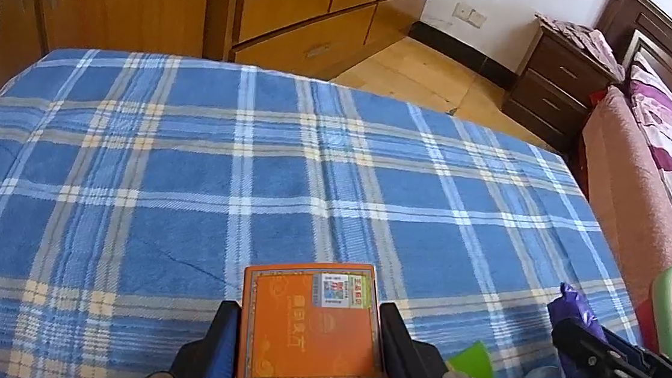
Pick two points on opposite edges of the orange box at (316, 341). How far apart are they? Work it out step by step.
Real span ≈ 4.1 cm
Edges: (238, 341), (381, 341)
Span in the image = 381 - 238 = 143 px
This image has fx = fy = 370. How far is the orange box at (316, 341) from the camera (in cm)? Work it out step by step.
Depth = focal length · real span / span in the image = 370 · 4.1 / 143 = 10.6 cm
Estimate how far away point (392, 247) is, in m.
0.215
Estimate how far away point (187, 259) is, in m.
0.178
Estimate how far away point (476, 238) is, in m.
0.237
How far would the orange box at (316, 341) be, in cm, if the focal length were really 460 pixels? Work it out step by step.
Depth = focal length · real span / span in the image = 460 · 4.1 / 143 = 13.2 cm
